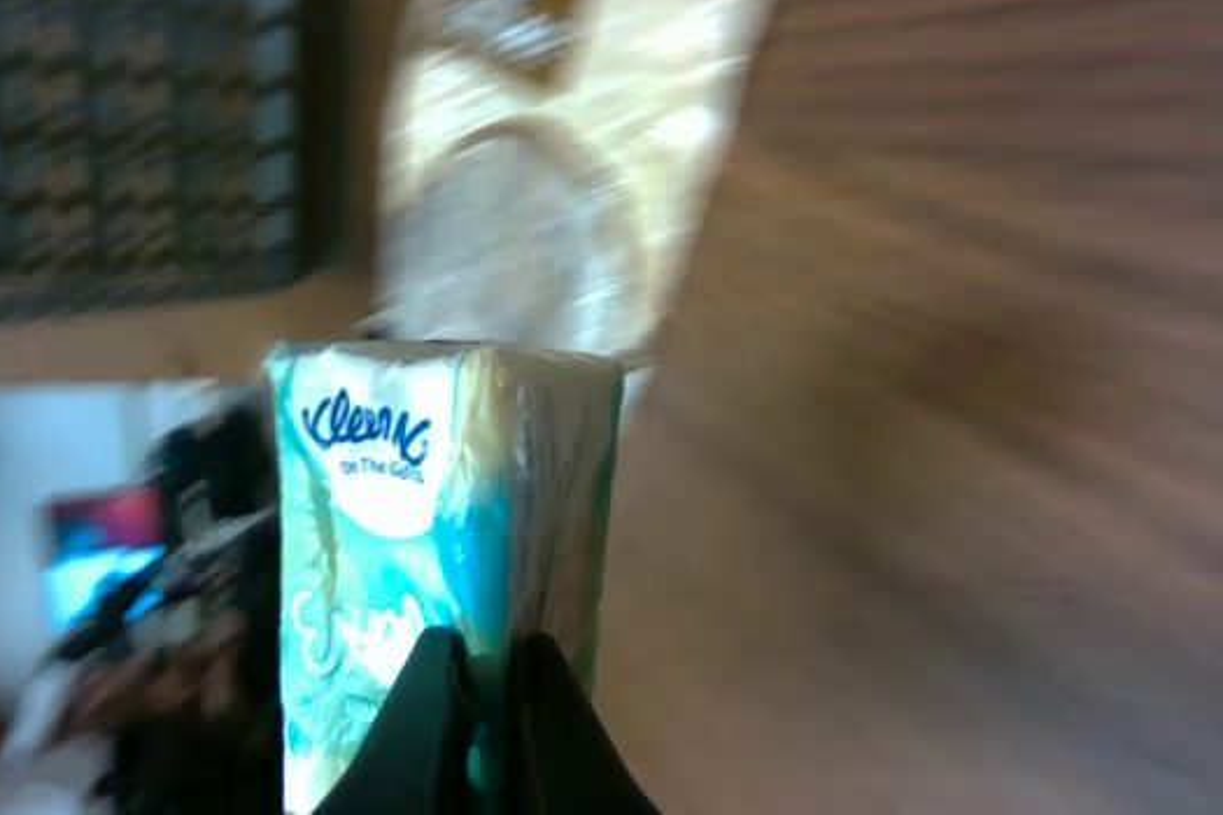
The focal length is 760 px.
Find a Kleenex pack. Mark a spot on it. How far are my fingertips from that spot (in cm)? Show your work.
Where the fingertips would meet: at (509, 670), depth ≈ 9.5 cm
Kleenex pack: at (448, 438), depth ≈ 8.6 cm
Ahead = object depth − fingertip depth = 8.6 − 9.5 = -0.9 cm
Right of the fingertips ≈ -0.7 cm
Down from the fingertips ≈ -3.0 cm
Distance = √(ahead² + right² + down²) = √((-0.9)² + (-0.7)² + (-3.0)²) = 3.2 cm
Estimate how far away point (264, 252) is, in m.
0.49
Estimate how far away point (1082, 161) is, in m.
0.11
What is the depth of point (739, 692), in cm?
19.2
